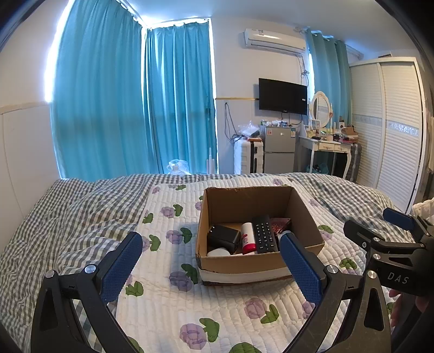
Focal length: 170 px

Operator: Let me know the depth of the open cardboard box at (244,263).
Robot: 23.1 cm
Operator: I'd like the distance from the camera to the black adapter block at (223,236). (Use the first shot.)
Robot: 34.5 cm
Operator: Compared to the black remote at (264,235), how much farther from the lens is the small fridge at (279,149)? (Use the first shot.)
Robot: 147.2 cm
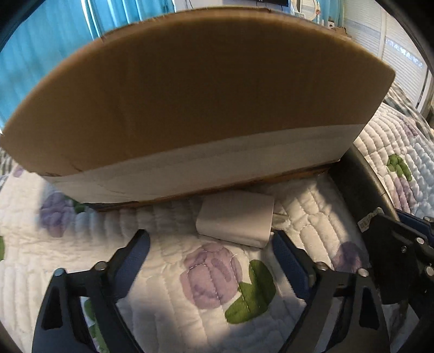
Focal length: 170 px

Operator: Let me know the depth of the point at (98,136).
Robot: 4.6 cm
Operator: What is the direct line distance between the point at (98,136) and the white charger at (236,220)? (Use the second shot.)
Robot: 9.2 cm
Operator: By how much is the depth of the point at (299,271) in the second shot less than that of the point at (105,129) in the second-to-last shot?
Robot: 105.3 cm
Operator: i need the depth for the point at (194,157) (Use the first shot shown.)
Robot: 231.3 cm
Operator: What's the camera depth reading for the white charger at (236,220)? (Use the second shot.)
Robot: 10.8 cm
